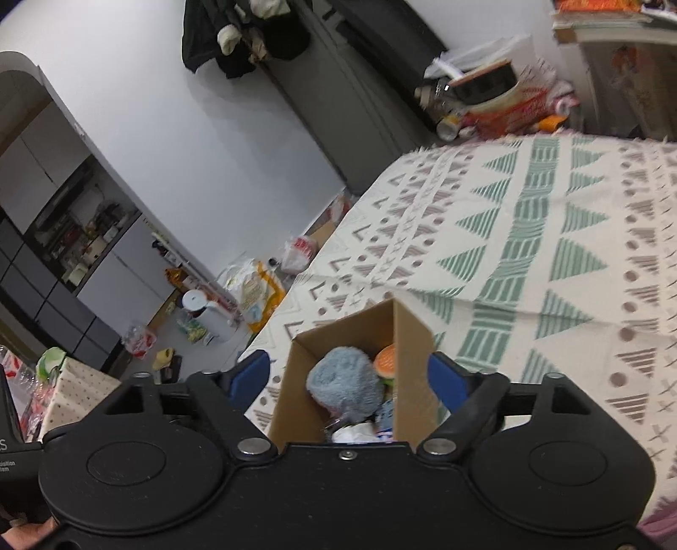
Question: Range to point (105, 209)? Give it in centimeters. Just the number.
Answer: 204.4

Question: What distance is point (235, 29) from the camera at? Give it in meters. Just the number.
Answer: 0.881

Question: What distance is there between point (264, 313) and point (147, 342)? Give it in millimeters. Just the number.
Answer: 1381

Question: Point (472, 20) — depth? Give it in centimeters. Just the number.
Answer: 68.0

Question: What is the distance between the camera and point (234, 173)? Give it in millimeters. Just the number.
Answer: 1375

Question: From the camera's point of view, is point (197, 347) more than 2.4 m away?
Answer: No

